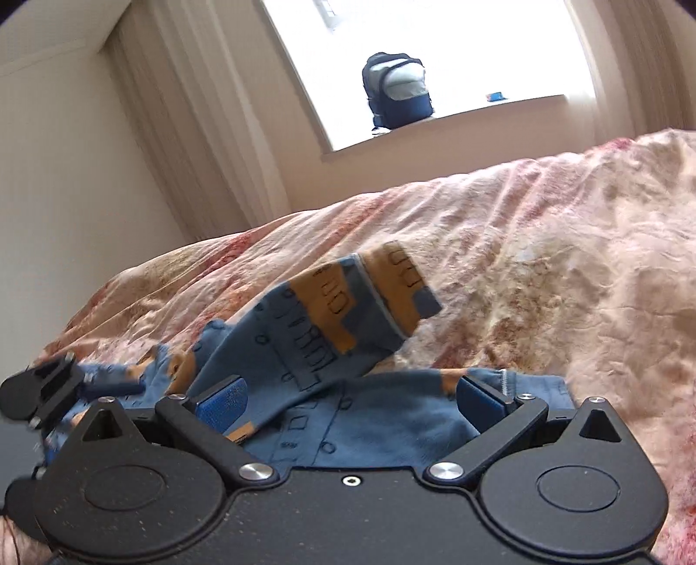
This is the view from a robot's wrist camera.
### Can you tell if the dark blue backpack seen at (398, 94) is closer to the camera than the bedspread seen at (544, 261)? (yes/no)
no

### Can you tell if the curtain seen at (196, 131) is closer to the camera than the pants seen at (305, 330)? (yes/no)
no

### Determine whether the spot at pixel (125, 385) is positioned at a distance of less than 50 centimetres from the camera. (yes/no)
yes

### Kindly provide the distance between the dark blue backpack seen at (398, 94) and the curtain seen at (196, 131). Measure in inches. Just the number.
52.8

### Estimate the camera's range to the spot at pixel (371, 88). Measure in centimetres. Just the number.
150.8

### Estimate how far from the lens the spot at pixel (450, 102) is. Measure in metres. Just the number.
1.631

